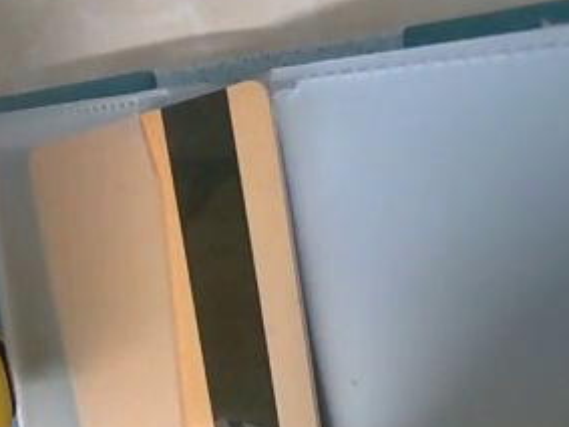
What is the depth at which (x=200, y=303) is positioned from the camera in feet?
0.336

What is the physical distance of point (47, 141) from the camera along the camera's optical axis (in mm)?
127

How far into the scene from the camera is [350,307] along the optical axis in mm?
86

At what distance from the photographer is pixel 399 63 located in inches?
3.06

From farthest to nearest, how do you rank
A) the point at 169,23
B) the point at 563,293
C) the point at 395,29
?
the point at 169,23 > the point at 395,29 > the point at 563,293

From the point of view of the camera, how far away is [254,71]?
0.096 metres

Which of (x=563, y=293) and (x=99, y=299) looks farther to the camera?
(x=99, y=299)

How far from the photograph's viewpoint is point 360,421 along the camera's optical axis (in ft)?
0.284

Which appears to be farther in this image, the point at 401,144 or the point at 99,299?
the point at 99,299

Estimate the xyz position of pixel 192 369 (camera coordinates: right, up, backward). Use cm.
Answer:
(-1.2, -2.1, -10.5)

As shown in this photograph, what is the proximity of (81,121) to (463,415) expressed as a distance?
2.83 inches

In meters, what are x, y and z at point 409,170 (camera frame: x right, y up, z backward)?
(0.012, 0.004, -0.078)

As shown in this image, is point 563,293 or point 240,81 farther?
point 240,81

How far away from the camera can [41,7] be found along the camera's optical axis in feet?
0.443

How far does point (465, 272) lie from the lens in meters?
0.075

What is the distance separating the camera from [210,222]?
0.099 meters

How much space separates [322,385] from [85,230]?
50 millimetres

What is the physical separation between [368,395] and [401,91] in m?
0.033

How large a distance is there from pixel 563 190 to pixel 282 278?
36 millimetres

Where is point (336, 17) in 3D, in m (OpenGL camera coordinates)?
(0.006, 0.023, -0.095)

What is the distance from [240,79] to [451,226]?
34mm

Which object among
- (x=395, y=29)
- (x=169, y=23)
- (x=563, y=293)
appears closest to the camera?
(x=563, y=293)
